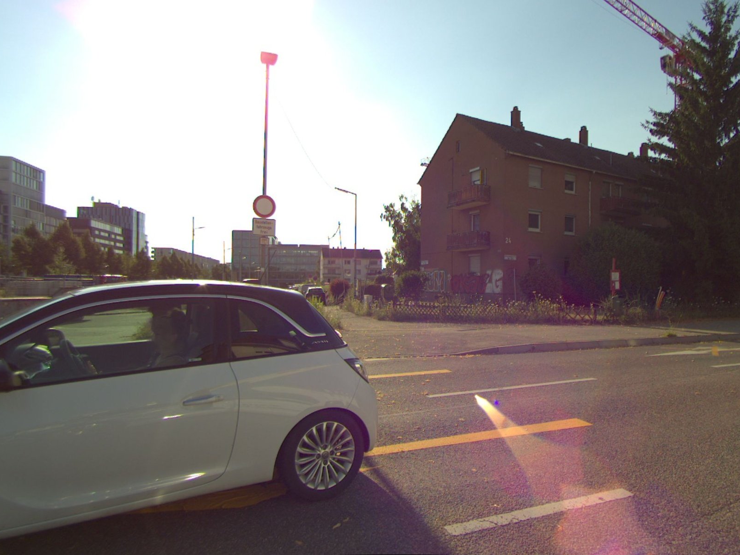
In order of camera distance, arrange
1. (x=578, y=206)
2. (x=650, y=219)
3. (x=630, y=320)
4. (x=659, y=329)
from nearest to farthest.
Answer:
(x=659, y=329) → (x=630, y=320) → (x=578, y=206) → (x=650, y=219)

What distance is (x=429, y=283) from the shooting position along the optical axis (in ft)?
113

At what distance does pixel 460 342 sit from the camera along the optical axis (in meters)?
10.3

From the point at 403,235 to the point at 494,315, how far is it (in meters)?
39.5

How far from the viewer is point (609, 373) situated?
283 inches

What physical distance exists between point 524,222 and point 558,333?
18.4m

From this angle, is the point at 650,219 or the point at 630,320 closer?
the point at 630,320

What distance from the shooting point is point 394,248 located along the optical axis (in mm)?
58429

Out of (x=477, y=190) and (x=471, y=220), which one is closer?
(x=477, y=190)

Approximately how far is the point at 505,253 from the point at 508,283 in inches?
71.1

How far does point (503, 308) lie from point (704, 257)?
1492 centimetres

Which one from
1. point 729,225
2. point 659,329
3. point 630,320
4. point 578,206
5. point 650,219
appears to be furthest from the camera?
point 650,219

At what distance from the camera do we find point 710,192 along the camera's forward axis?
2562 cm

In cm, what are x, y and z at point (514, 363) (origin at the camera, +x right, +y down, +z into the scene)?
(263, 151, 812)

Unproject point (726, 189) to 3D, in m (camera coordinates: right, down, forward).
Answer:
(20.56, -4.87, 25.01)

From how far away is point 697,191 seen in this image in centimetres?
2663

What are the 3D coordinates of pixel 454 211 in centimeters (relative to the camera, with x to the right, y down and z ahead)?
(601, -445, 3181)

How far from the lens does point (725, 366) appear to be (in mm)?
7767

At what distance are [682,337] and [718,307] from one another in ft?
34.7

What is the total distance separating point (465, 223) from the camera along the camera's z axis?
30656 millimetres

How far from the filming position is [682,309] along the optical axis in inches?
735

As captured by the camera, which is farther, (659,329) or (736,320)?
(736,320)

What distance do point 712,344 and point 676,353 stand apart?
2426mm
